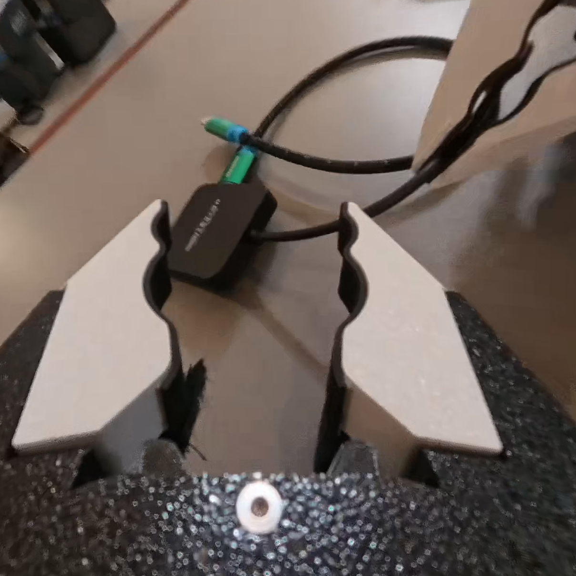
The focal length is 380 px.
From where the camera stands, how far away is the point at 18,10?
34.3cm

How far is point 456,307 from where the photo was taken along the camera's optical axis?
0.092 meters

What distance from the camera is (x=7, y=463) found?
0.191ft

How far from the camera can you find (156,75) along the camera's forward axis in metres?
0.335

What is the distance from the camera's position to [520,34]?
0.398 ft

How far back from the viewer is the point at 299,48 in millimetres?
283

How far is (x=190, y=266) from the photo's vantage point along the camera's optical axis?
193 mm

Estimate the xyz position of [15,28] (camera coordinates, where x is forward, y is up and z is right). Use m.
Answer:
(0.337, 0.267, -0.279)

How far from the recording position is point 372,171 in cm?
19.6

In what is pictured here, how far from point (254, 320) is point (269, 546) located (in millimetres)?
145

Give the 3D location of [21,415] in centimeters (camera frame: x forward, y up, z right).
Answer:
(6.4, -2.1, -4.5)

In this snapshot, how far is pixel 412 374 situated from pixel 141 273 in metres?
0.065

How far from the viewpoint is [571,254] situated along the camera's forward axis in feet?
0.539

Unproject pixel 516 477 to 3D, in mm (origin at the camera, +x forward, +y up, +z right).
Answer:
(64, -27, 33)

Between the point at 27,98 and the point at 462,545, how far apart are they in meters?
0.513
